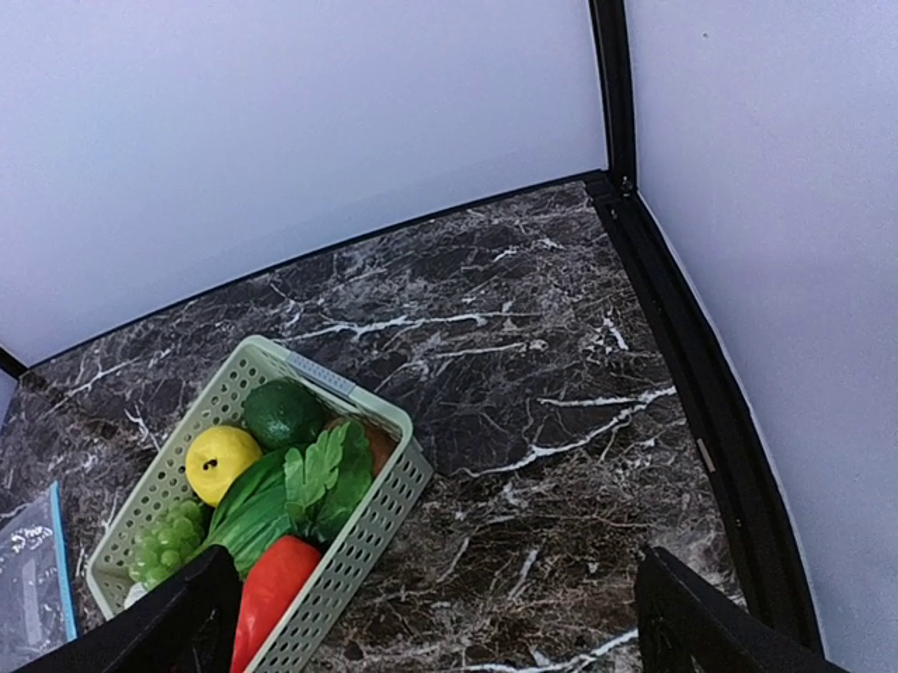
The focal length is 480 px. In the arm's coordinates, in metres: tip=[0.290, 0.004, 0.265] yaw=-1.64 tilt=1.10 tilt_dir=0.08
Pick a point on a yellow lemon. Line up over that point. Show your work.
Yellow lemon: pixel (222, 452)
Where the gripper would land: (545, 620)
Error right in the picture ≈ -0.248 m
Error up in the picture ≈ 0.130 m
Picture right, in the arm's axes = (cos(yaw), sin(yaw)) = (cos(-1.64), sin(-1.64)) = (-0.069, -0.998)
Picture up, in the arm's axes = (-sin(yaw), cos(yaw)) = (0.998, -0.069)
Move = error right × picture right + error up × picture up = -0.248 × (-0.069, -0.998) + 0.130 × (0.998, -0.069) = (0.147, 0.239) m
New position = tip + move = (0.290, 0.004) + (0.147, 0.239) = (0.437, 0.243) m
Distance to move = √(0.147² + 0.239²) = 0.281 m
Lined up already (within 0.02 m)? 0.281 ≥ 0.02, so no
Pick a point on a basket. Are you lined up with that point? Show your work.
Basket: pixel (257, 361)
Where the gripper would land: (545, 620)
Error right in the picture ≈ -0.240 m
Error up in the picture ≈ 0.230 m
Picture right, in the arm's axes = (cos(yaw), sin(yaw)) = (cos(-1.64), sin(-1.64)) = (-0.069, -0.998)
Picture up, in the arm's axes = (-sin(yaw), cos(yaw)) = (0.998, -0.069)
Move = error right × picture right + error up × picture up = -0.240 × (-0.069, -0.998) + 0.230 × (0.998, -0.069) = (0.246, 0.224) m
New position = tip + move = (0.290, 0.004) + (0.246, 0.224) = (0.536, 0.228) m
Distance to move = √(0.246² + 0.224²) = 0.333 m
Lined up (within 0.02 m)? 0.333 ≥ 0.02, so no
